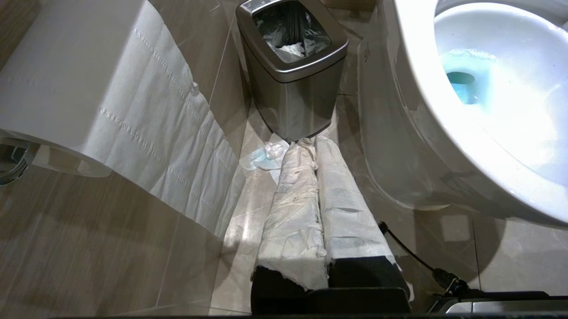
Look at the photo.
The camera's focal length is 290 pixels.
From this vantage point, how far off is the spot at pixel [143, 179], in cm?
I'd say 19.2 centimeters.
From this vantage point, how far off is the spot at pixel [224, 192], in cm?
I'd say 36.2 centimeters.
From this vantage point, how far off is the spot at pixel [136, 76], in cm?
I'd say 17.6 centimeters.
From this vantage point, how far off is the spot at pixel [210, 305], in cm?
I'd say 66.4 centimeters.
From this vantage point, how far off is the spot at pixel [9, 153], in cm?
I'd say 13.4 centimeters.
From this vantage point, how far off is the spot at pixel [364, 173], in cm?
I'd say 76.1 centimeters.
